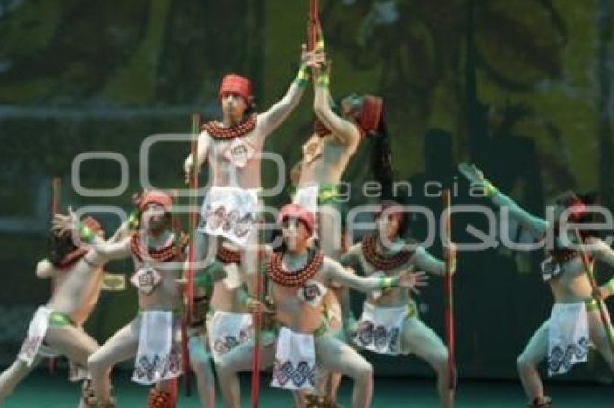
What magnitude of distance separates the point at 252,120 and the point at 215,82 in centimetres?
427

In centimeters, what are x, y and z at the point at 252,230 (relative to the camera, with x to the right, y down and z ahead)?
(-27, 13, 1658)

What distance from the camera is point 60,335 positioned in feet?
54.4

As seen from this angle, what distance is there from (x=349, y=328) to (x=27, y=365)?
1.64m

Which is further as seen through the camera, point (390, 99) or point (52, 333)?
point (390, 99)

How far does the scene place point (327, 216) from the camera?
17020 mm

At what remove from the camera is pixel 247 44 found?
20979 mm

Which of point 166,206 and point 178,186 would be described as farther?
point 178,186

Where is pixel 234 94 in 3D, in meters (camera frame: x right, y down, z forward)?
(-0.36, -0.54, 16.65)

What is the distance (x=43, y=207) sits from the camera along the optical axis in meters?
21.4

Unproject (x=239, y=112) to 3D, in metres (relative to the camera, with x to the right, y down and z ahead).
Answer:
(-0.33, -0.45, 16.78)

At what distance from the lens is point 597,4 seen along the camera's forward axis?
803 inches

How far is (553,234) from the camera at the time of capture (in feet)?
54.4

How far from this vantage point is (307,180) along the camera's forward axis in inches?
674

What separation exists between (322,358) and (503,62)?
16.9 ft

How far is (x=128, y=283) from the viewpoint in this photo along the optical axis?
21.3 meters

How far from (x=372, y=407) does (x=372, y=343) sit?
2.03m

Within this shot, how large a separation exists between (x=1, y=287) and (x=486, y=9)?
3.62 metres

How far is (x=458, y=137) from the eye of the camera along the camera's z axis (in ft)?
67.6

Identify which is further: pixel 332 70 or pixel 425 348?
pixel 332 70

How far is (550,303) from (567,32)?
1649 millimetres
